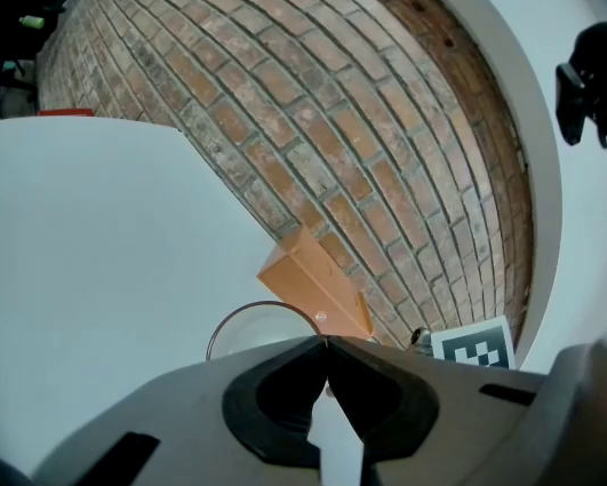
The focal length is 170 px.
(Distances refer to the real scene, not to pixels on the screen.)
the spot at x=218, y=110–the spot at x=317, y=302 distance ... 16.1 inches
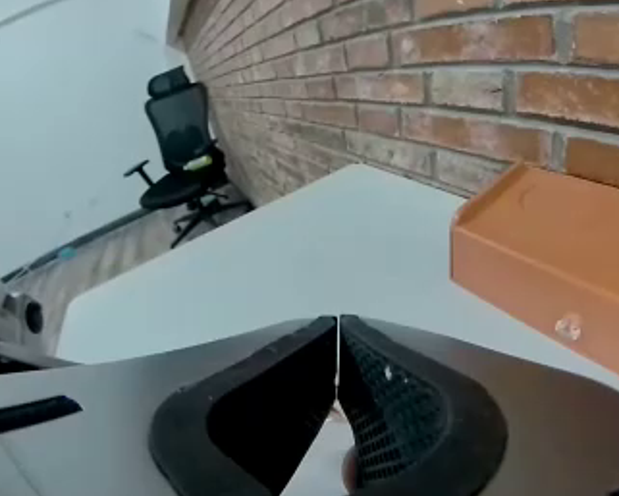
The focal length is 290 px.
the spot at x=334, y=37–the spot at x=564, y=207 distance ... 17.5 inches
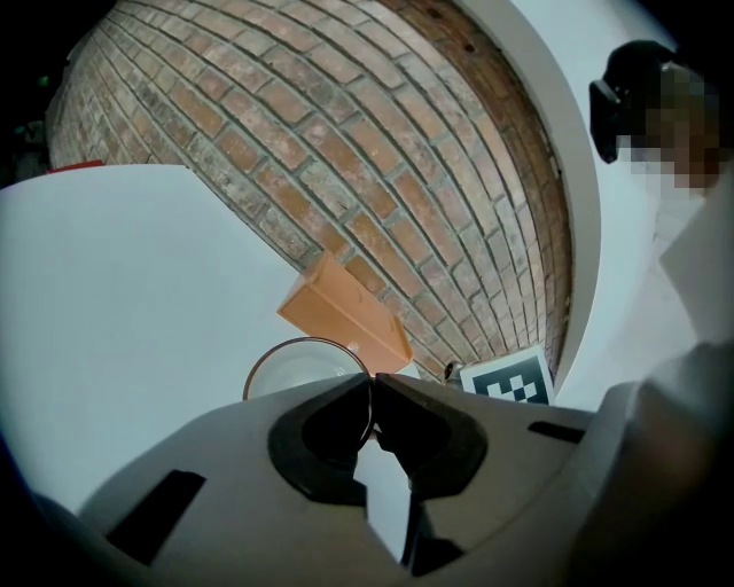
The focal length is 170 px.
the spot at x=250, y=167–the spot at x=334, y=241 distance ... 8.2 inches
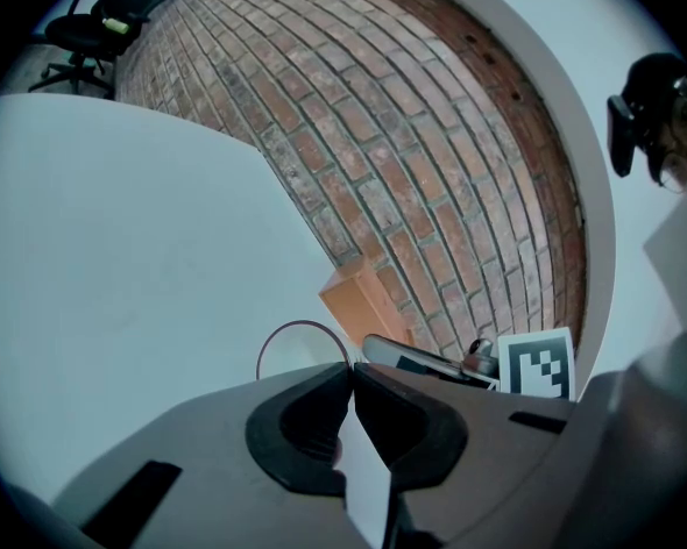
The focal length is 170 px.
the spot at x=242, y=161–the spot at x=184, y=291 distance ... 10.6 inches
